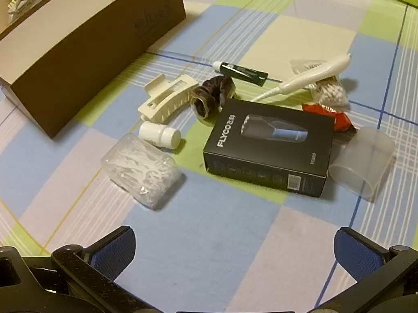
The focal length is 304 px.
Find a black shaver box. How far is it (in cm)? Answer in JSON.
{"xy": [268, 152], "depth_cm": 28.7}
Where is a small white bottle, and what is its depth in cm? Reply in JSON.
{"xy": [160, 134], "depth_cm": 33.7}
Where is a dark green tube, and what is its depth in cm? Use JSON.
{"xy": [241, 71], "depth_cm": 40.3}
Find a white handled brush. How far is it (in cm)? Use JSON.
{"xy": [311, 75], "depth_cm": 35.3}
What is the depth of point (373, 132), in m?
0.317
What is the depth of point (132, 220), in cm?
30.3
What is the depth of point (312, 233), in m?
0.274
